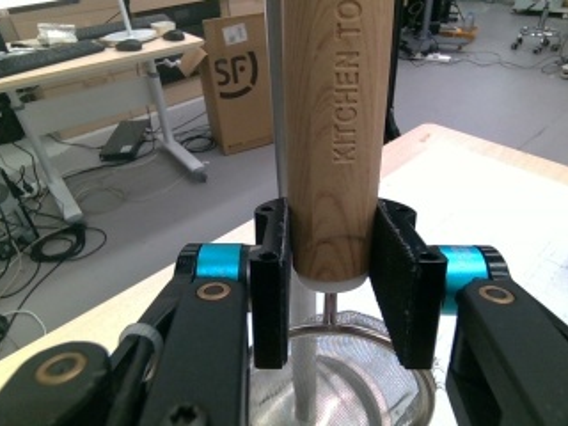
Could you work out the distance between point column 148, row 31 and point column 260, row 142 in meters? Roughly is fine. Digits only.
0.8
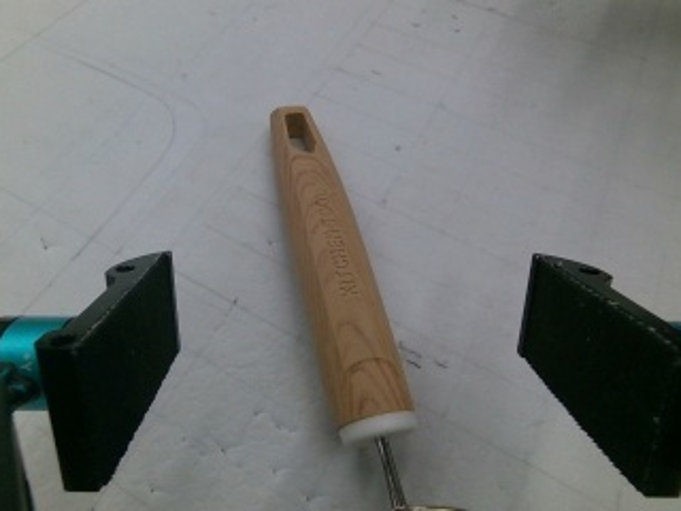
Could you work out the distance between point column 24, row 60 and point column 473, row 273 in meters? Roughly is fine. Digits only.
0.2
